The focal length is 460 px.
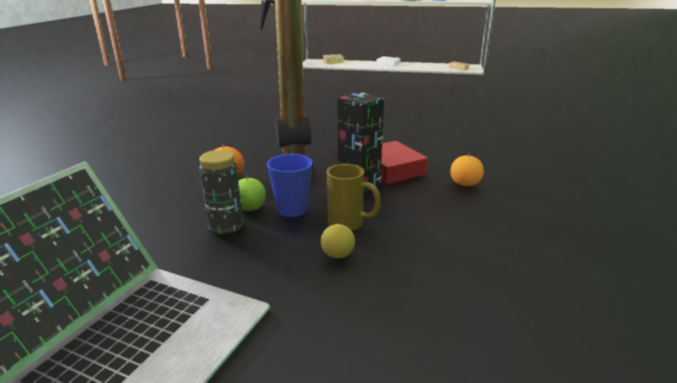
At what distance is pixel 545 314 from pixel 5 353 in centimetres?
69.5

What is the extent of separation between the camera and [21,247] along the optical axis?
1.927 ft

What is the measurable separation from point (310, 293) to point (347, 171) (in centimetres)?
26.5

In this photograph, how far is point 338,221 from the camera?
0.842 m

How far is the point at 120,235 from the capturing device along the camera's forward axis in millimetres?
697

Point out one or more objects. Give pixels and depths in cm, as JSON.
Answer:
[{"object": "jar", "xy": [221, 191], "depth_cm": 79.4}, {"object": "box", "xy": [401, 163], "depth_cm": 102.3}, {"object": "ball", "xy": [338, 241], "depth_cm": 73.7}]

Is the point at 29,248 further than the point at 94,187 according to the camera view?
No

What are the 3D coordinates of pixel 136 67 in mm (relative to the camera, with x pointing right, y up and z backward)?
(-957, 590, -2170)

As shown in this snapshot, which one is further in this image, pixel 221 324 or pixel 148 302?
pixel 148 302

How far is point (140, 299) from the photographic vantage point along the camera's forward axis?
66.0 cm

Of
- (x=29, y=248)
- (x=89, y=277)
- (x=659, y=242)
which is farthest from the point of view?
(x=659, y=242)

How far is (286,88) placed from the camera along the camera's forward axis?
3.155 ft

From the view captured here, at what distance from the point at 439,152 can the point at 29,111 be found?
53.59 inches

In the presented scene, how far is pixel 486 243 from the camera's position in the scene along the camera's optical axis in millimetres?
807

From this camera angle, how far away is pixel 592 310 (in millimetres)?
652

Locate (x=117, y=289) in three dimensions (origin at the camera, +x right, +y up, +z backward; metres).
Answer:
(-0.323, -0.143, -0.668)

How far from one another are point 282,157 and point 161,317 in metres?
0.395

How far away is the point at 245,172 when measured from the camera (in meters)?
1.084
